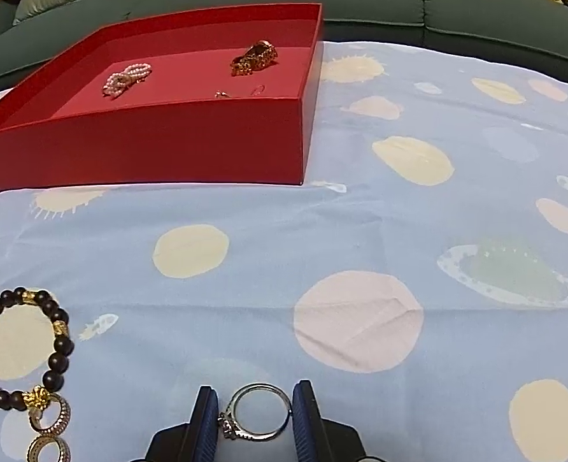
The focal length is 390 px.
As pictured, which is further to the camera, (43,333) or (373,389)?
(43,333)

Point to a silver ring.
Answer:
[257, 411]

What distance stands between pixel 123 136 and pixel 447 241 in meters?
0.167

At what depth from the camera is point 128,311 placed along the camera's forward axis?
148 mm

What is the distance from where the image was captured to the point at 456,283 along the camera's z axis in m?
0.151

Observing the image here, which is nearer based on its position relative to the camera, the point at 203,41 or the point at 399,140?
the point at 399,140

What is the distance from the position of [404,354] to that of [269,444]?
0.056 metres

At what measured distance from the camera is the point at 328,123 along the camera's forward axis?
0.805ft

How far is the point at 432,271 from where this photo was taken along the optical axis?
156 millimetres

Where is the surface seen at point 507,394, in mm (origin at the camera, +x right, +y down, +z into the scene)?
(82, 54, 114)

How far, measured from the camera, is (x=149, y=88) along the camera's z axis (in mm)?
322

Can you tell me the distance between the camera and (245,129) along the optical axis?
18.1cm

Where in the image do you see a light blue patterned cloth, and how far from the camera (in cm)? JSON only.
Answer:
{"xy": [380, 264], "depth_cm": 15.9}

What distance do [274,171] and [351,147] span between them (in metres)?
0.055

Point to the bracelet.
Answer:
(17, 350)

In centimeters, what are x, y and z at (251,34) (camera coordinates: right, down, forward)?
(-2.9, -20.1, 36.2)

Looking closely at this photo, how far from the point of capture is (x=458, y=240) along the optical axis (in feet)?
0.551

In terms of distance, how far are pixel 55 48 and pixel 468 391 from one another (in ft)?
3.792

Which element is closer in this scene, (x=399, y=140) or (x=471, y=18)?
(x=399, y=140)

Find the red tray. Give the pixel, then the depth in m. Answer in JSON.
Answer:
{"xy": [151, 152], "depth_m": 0.195}

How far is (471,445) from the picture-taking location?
0.338 feet
